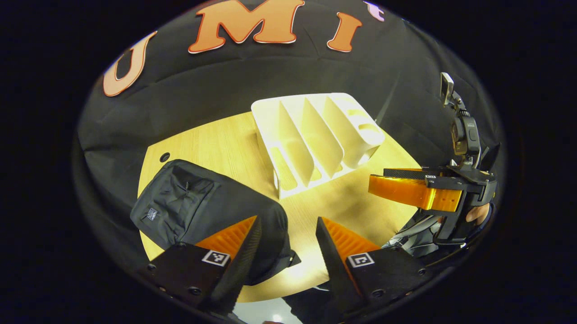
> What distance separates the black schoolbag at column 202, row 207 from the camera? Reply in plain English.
Maybe 29.9 cm.
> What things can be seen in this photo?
Black bag, white divided tray, table, grippers, letters, dark cloth
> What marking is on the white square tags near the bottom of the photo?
Black marker-like symbols
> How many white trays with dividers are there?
There is one white tray with dividers.
